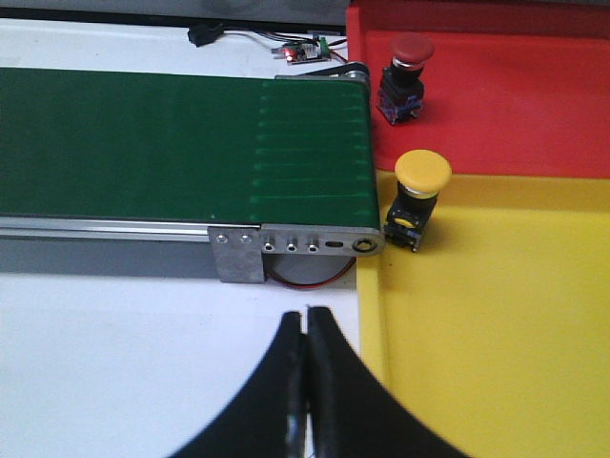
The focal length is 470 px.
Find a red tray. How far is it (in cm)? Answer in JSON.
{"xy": [516, 76], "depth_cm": 49.6}
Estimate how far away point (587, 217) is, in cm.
39.1
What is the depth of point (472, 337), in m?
0.328
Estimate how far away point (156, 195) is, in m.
0.310
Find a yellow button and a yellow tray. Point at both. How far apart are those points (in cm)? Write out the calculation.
Yellow button: at (422, 171), depth ≈ 31.6 cm
Yellow tray: at (486, 324), depth ≈ 33.3 cm
Gap across the image ≈ 11.7 cm
Depth gap = 33.3 - 31.6 = 1.7 cm
Straight-line distance = √(gap across the image² + depth gap²) = √(11.7² + 1.7²) = 11.8 cm
